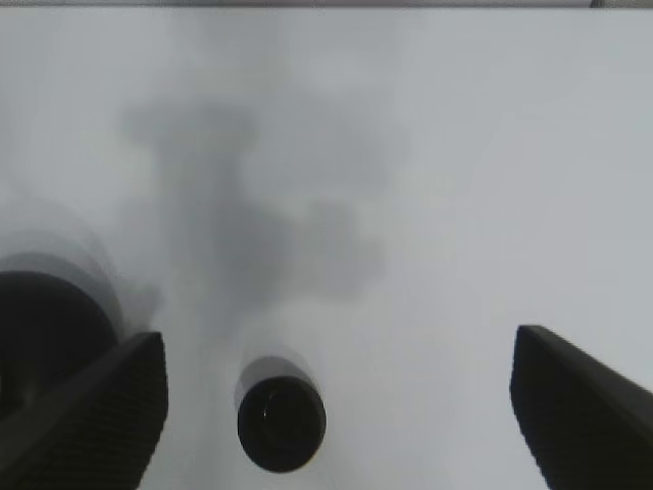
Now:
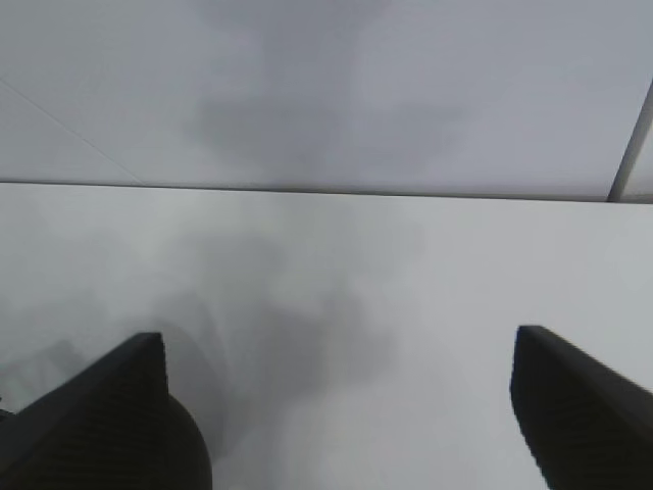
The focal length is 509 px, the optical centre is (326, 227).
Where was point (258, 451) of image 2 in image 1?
[230, 294]
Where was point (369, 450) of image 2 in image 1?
[343, 289]
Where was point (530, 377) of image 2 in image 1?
on the gripper
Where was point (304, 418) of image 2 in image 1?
[276, 261]
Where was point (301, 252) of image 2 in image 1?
[266, 88]
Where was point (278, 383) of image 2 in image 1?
[247, 228]
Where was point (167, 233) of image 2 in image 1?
[113, 69]
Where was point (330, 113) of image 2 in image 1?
out of view
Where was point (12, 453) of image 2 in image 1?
on the gripper
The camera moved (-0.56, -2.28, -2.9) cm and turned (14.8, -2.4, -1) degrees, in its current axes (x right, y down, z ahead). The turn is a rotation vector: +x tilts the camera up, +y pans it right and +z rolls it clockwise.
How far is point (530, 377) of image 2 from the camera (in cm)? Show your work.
Same point in image 1: it moves with the camera, so can't triangulate
Estimated depth ≈ 10.8 cm
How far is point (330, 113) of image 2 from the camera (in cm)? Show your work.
Same point in image 1: out of view, so can't triangulate
Estimated depth ≈ 36.7 cm
